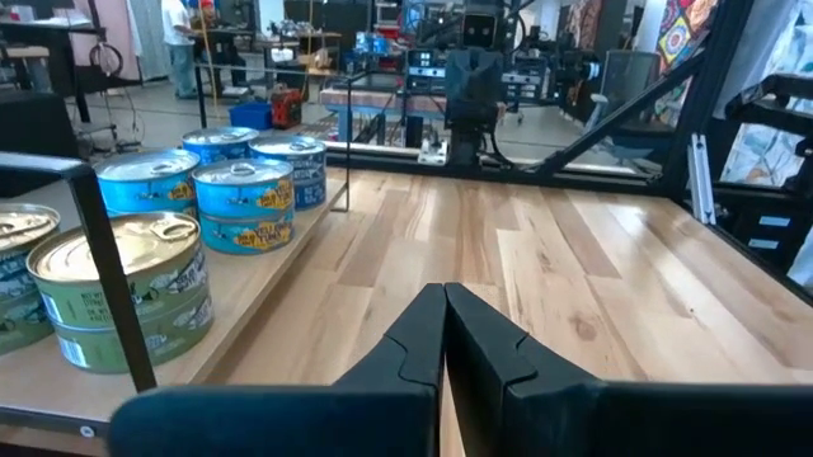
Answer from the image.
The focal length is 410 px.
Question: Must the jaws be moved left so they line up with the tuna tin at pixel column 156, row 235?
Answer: Yes.

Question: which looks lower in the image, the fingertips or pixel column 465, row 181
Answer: The fingertips.

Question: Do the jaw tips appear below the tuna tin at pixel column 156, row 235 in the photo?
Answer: Yes.

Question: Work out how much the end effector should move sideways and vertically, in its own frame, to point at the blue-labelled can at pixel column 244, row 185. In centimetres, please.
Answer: 14.6 cm left, 2.4 cm down.

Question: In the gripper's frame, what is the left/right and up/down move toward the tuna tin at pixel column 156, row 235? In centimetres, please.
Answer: 16.7 cm left, 3.3 cm down.

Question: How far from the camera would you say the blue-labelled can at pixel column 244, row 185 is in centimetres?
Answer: 33.7 cm.

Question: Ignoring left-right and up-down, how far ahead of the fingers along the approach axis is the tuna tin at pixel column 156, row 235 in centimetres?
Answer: 14.1 cm.

